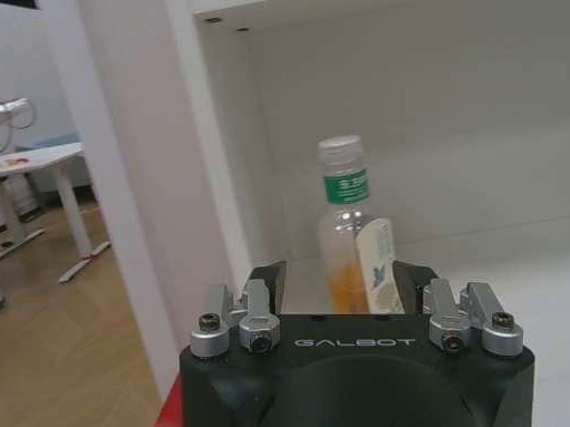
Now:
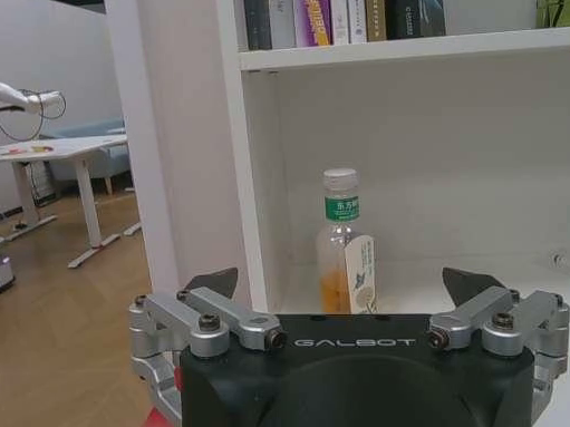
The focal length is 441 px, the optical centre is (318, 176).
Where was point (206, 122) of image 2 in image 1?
[170, 102]
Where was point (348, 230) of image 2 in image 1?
[357, 214]
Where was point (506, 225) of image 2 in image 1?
[538, 187]
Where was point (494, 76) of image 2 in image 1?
[510, 9]
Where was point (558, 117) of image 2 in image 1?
out of view
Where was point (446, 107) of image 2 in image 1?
[456, 53]
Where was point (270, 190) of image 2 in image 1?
[254, 173]
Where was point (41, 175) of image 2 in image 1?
[24, 189]
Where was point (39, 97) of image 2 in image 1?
[5, 106]
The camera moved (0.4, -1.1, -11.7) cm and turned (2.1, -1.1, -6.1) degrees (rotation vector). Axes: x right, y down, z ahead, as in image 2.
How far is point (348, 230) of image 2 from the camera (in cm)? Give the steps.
In image 1: (357, 214)
Lens distortion: small
Without the rotation = (357, 214) rotated by (-2.1, 1.1, 6.1) degrees = (361, 235)
Shift in x = 361 − 348 = 13 px
Pixels from centre = 361 − 318 = 43 px
Depth = (focal length × move right − pixels from centre × move ahead) / shift = (441 × 0.4 − 43 × (-11.7)) / 13 = (176.4 − (-503.1)) / 13 = 679.5 / 13 = 52.3 cm
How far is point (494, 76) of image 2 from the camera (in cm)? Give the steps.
In image 1: (510, 9)
Lens distortion: small
Without the rotation = (510, 9) rotated by (-2.1, 1.1, 6.1) degrees = (534, 47)
Shift in x = 534 − 494 = 40 px
Pixels from centre = 534 − 318 = 216 px
Depth = (focal length × move right − pixels from centre × move ahead) / shift = (441 × 0.4 − 216 × (-11.7)) / 40 = (176.4 − (-2527.2)) / 40 = 2703.6 / 40 = 67.6 cm
